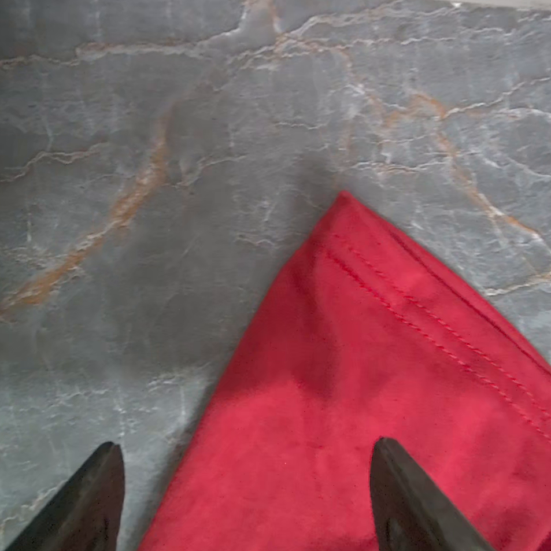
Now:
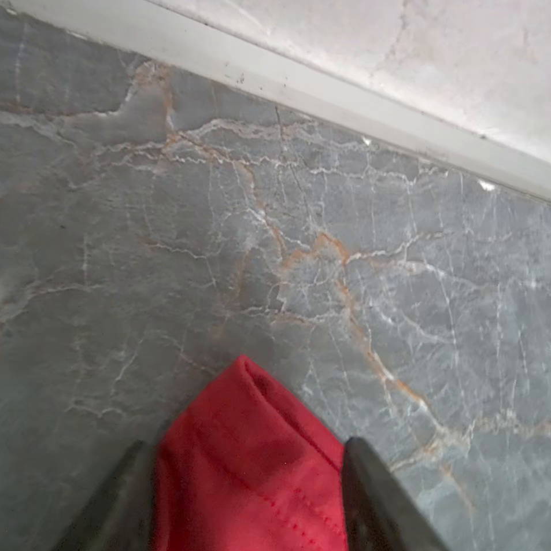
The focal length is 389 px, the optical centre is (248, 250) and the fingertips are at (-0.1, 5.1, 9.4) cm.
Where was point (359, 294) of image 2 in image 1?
[460, 143]
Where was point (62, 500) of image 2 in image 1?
[241, 298]
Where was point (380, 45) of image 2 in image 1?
out of view
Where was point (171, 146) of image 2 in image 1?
[280, 46]
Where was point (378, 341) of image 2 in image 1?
[484, 182]
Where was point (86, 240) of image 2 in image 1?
[230, 126]
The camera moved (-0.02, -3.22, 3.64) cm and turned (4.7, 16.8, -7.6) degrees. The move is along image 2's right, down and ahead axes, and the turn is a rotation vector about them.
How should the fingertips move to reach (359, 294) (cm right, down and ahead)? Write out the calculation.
Same point in image 1: (460, 143)
Lens distortion: small, but non-square pixels can throw off triangulation
Depth ≈ 13.8 cm
Right of the camera = (x - centre x) · depth / focal length = (359 - 248) · 13.8 / 389 = 3.9 cm
Down from the camera = (y - centre y) · depth / focal length = (294 - 250) · 13.8 / 389 = 1.6 cm
From the fingertips = (right, down, depth) - fingertips = (3.9, 1.6, 13.8) - (-0.1, 5.1, 9.4) = (4.0, -3.5, 4.4) cm
Between the fingers? no
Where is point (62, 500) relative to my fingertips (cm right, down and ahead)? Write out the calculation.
Same point in image 1: (241, 298)
Lens distortion: small
With the camera's turn undone = (241, 298) rotated by (-4.7, -16.8, 7.6) degrees = (113, 325)
Shift in y = 325 - 500 = -175 px
Pixels from centre = 325 - 250 = 75 px
Depth = (focal length · move down - pixels from centre · move ahead) / shift = (389 · (-3.22) - 75 · 3.64) / (-175) = (-1252.58 - 273) / (-175) = -1525.58 / (-175) = 8.7 cm
Right of the camera ≈ -4.2 cm
Down from the camera ≈ 5.2 cm
From the fingertips = (right, down, depth) - fingertips = (-4.2, 5.2, 8.7) - (-0.1, 5.1, 9.4) = (-4.1, 0.1, -0.7) cm
Between the fingers? maybe
